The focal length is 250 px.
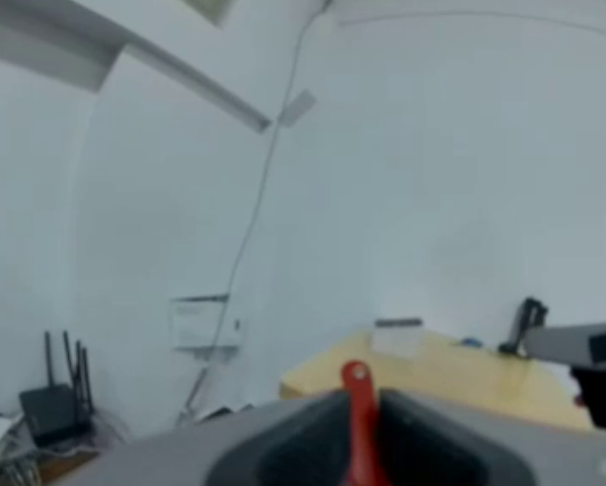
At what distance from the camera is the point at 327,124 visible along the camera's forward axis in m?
1.078

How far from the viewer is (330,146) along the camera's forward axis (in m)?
1.056

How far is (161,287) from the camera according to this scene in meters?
0.866

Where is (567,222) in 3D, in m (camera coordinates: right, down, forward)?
(0.840, -0.089, 0.553)

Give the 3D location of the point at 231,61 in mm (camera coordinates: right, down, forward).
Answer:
(-289, -666, 864)

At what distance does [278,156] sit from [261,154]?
8.2 centimetres

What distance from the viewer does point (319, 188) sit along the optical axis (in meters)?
1.063

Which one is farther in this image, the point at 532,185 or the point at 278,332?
the point at 278,332

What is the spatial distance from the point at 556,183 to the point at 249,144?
1.190m

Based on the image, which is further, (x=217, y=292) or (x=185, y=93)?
(x=217, y=292)

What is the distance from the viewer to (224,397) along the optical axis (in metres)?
1.110

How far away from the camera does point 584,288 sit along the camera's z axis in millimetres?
499

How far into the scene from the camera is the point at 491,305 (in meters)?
0.668

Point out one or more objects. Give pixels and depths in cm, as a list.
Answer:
- box (398, 329): 52.7 cm

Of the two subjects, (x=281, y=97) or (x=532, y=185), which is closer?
(x=532, y=185)

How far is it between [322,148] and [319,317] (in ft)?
2.343

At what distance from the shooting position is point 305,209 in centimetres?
108.9

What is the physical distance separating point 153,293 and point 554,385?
1.225 metres
